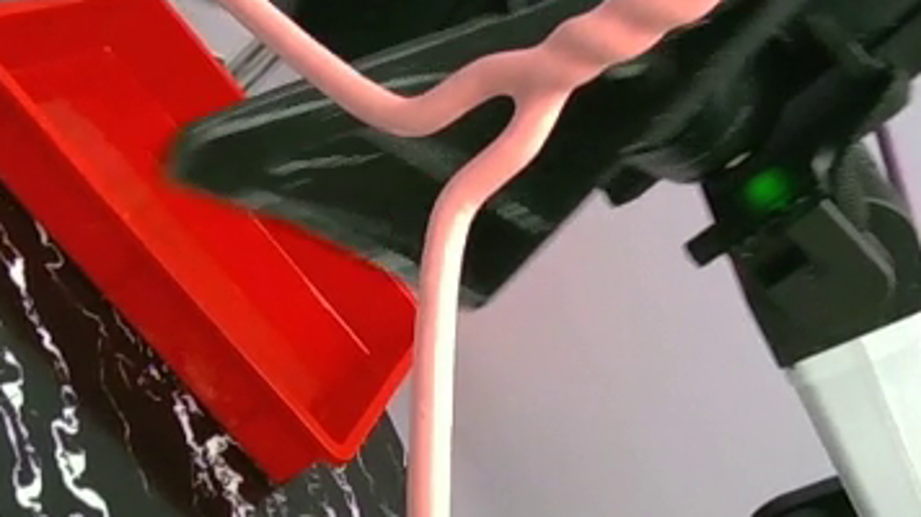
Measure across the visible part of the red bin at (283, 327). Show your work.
Real size ≈ 41.4 cm
Edge pixels: (5, 2), (376, 419)
Apparent size = √((376 − 5)² + (419 − 2)²) = 558 px
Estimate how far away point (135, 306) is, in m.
0.759
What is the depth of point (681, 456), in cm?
91.8
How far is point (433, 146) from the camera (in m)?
0.200
